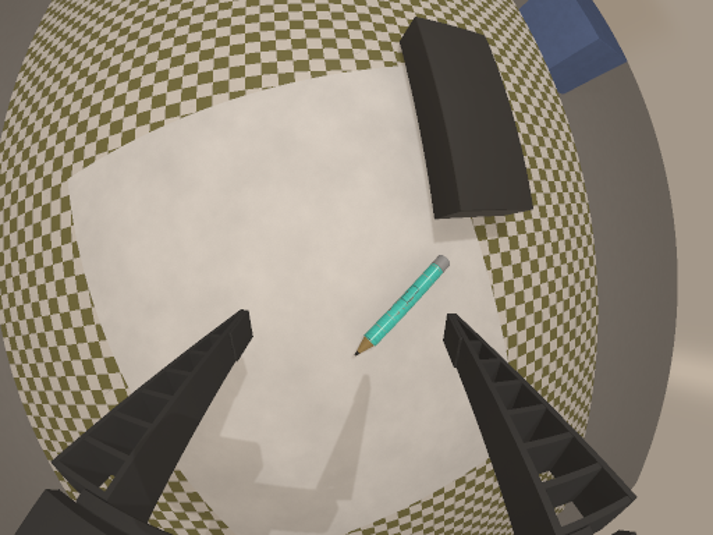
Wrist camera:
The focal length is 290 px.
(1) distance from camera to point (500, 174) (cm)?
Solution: Roughly 24.9 centimeters
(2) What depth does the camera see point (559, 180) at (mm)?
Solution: Roughly 338 millimeters
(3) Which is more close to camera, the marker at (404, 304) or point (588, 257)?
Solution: The marker at (404, 304)
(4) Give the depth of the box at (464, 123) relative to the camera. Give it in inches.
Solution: Roughly 9.4 inches
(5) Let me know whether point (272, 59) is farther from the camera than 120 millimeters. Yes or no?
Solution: Yes
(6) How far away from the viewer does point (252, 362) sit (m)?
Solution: Roughly 0.241 meters
